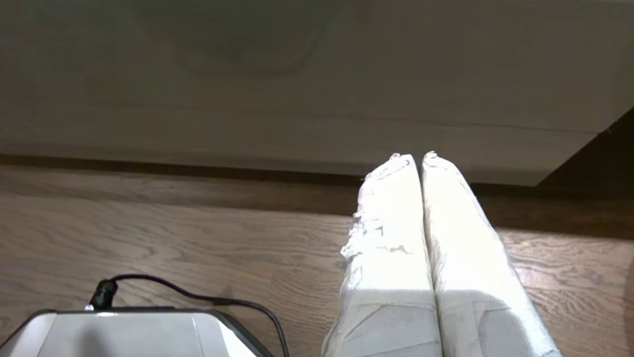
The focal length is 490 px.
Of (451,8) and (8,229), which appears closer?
(451,8)

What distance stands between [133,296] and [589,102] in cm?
82.2

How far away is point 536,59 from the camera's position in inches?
16.21

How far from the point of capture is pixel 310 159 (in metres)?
0.795

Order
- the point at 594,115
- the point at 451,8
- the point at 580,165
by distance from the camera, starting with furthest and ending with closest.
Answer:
the point at 580,165 > the point at 594,115 > the point at 451,8

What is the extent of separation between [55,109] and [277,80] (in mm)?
345

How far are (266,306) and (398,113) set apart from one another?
0.496 m

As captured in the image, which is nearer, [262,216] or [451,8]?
[451,8]

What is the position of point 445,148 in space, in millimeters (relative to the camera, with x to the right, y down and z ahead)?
(182, -43, 674)

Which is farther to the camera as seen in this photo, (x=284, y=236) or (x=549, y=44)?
(x=284, y=236)

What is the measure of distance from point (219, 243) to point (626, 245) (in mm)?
779

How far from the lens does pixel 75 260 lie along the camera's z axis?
0.972 meters

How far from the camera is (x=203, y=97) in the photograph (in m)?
0.590

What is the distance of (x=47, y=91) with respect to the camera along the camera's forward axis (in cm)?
62.9

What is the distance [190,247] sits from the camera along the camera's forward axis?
95.3 cm

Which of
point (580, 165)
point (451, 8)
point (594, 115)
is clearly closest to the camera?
point (451, 8)

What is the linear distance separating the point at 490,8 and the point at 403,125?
10.26 inches

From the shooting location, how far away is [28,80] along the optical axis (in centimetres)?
60.0

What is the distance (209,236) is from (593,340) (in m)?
0.742

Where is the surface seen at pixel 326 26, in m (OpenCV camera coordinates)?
(0.009, -0.126, 0.412)

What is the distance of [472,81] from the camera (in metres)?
0.470

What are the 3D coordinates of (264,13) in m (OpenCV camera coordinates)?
(-0.041, -0.133, 0.407)

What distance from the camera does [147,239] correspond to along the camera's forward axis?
96.7 cm
